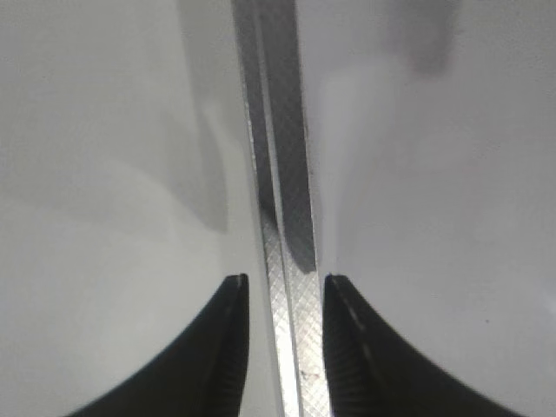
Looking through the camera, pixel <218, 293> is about 4.1 inches away.
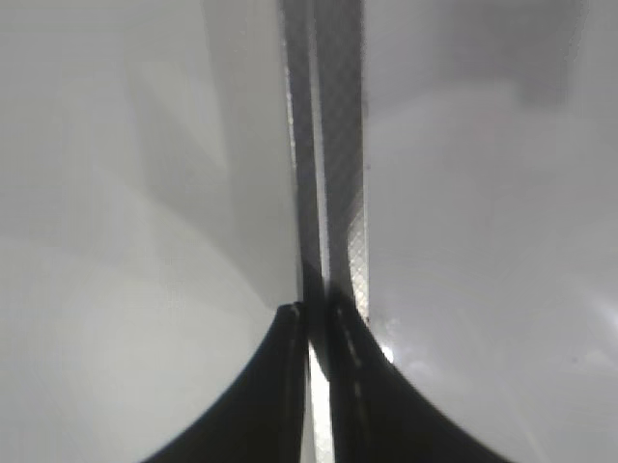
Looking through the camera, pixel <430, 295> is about 4.8 inches away.
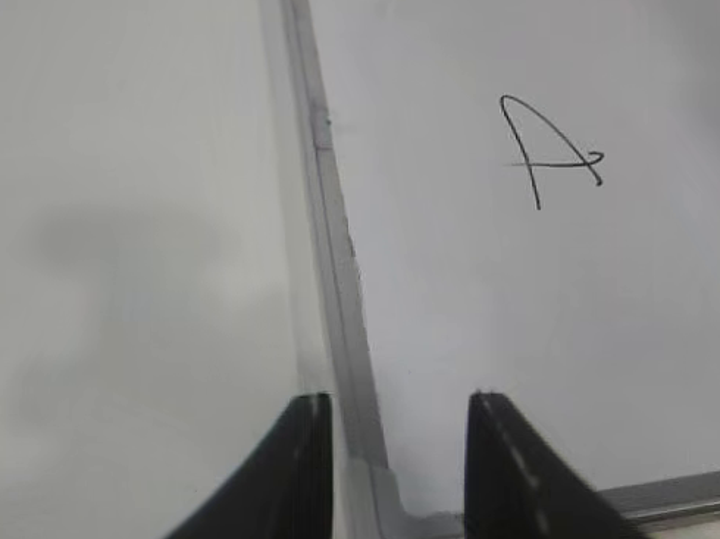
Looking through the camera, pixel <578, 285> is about 14.3 inches away.
